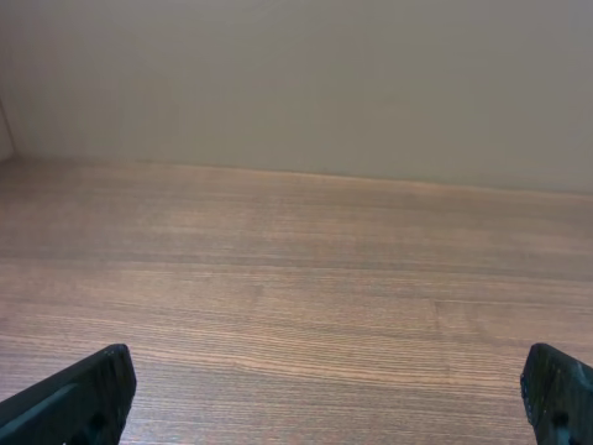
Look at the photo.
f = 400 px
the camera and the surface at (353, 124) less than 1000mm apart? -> yes
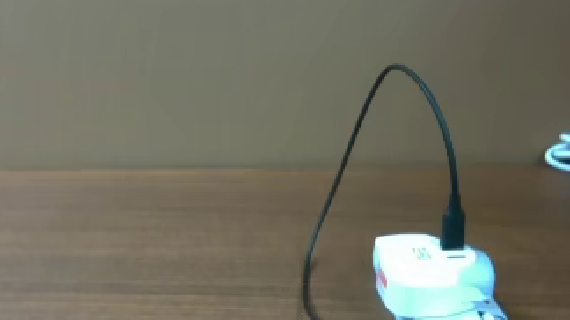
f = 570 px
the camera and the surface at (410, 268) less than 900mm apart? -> yes
